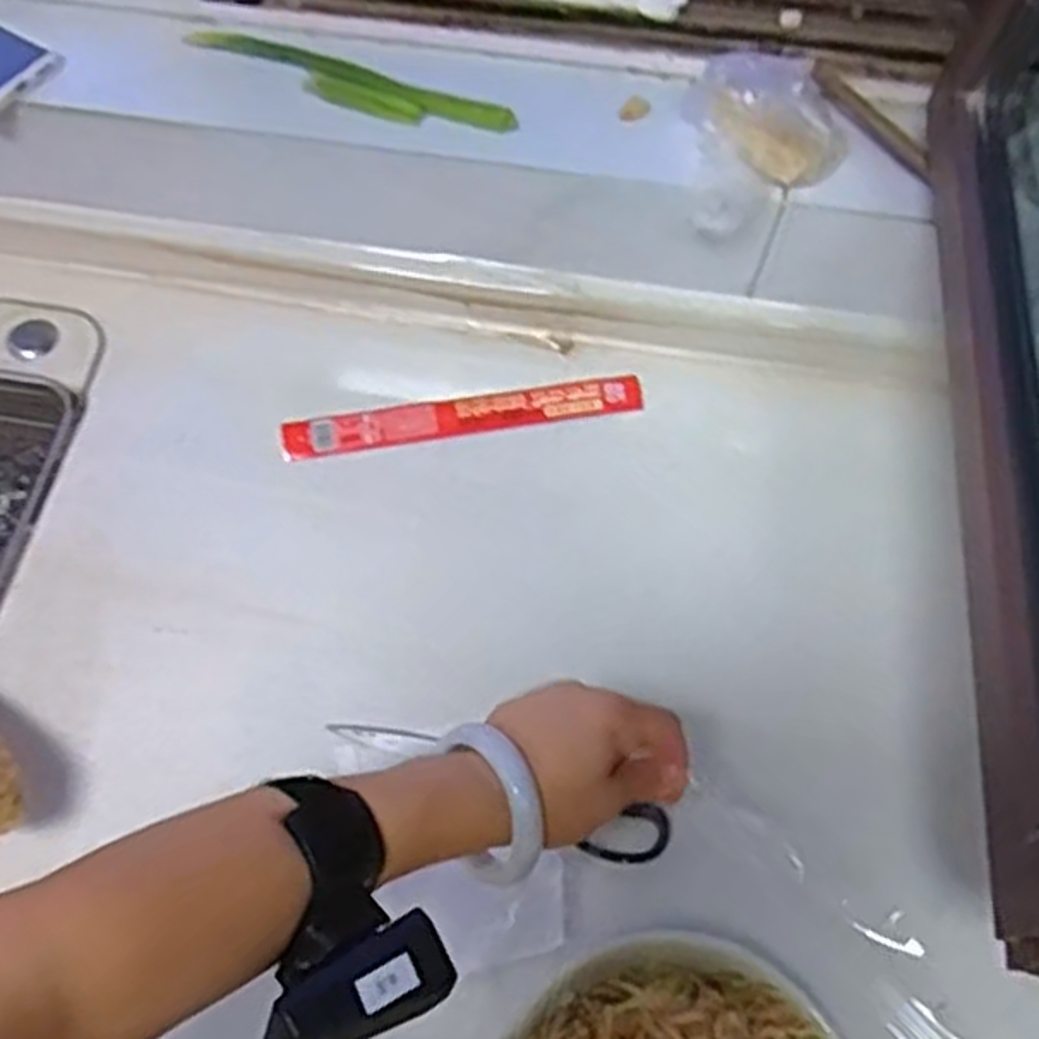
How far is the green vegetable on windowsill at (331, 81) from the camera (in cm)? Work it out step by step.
Opposite edges: (186, 37), (514, 131)
Real size ≈ 23.3 cm
Size in pixels = √((514 - 186)² + (131 - 37)²) = 341 px
Focal length ≈ 1070 px
Distance from the camera = focal length × real size / size in pixels = 1070 × 23.3 / 341 = 73.1 cm
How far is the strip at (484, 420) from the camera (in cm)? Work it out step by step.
Opposite edges: (280, 442), (642, 390)
Real size ≈ 25.9 cm
Size in pixels = √((642 - 280)² + (442 - 390)²) = 366 px
Distance from the camera = focal length × real size / size in pixels = 1070 × 25.9 / 366 = 75.7 cm
